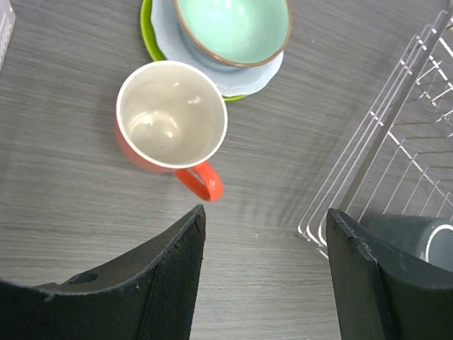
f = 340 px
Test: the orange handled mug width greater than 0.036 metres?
Yes
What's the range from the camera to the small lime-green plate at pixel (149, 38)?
The camera is 0.332 metres from the small lime-green plate at pixel (149, 38).
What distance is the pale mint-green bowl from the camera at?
It's about 0.372 metres away.
